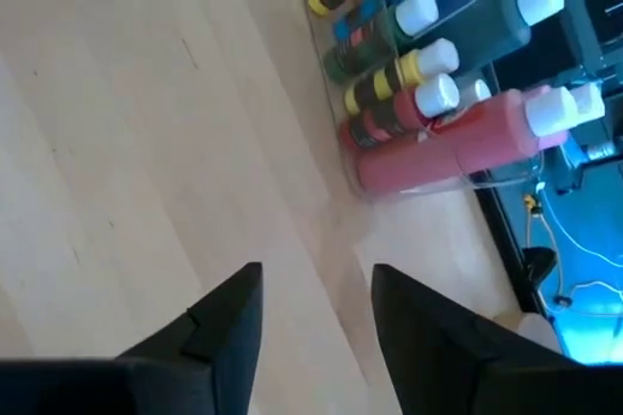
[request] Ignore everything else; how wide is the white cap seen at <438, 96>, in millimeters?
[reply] 32 millimeters
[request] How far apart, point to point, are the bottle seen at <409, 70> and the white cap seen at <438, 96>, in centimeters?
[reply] 4.4 centimeters
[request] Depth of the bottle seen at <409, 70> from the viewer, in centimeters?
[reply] 31.6 centimeters
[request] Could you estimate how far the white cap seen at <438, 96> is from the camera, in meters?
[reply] 0.287 meters
